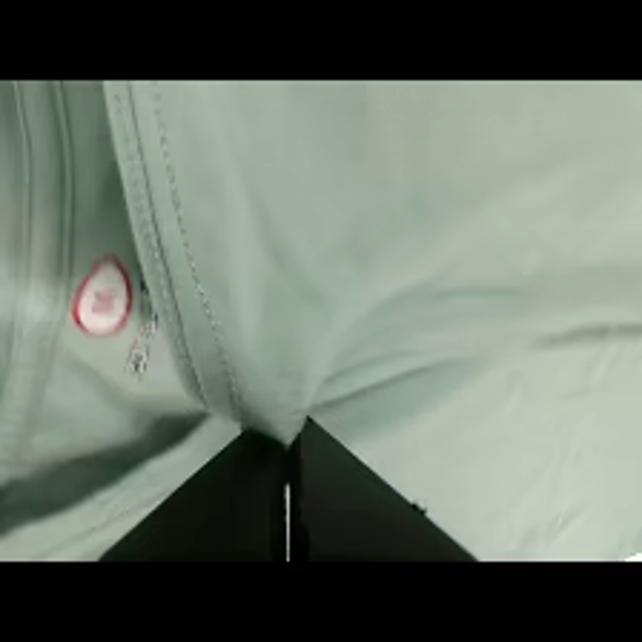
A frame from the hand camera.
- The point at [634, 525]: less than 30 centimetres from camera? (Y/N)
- N
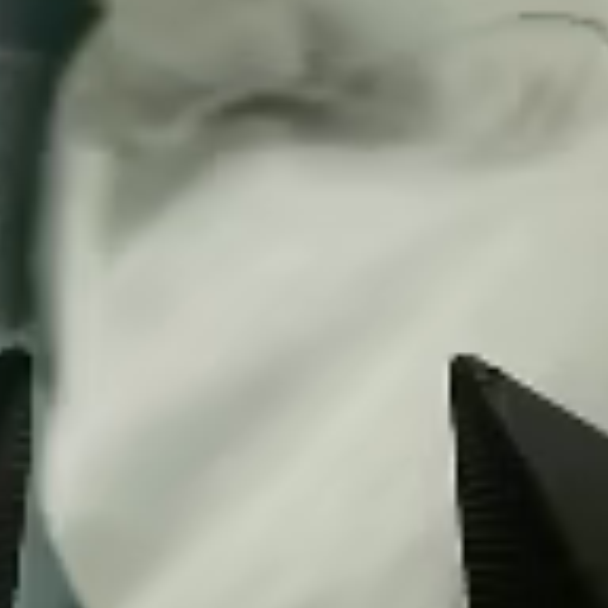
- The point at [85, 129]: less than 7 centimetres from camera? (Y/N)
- N
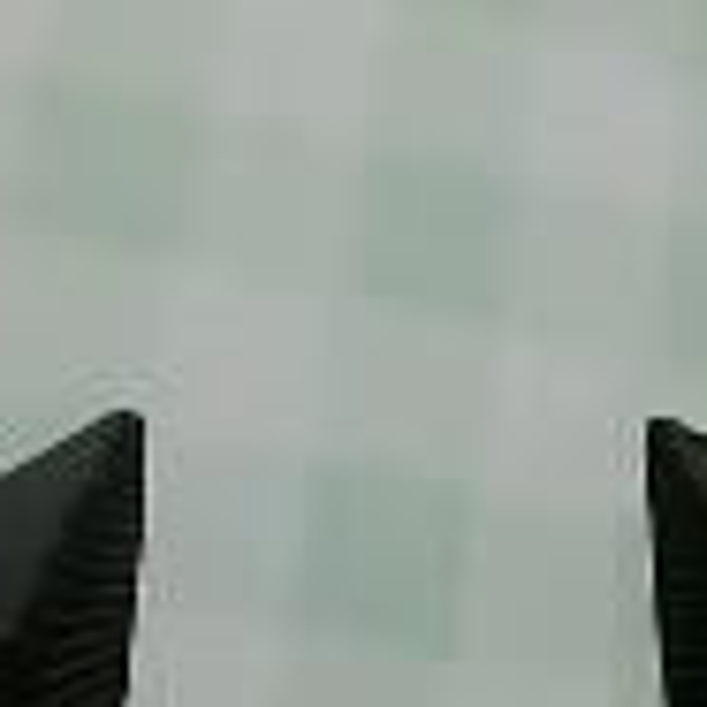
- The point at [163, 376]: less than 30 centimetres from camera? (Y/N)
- N
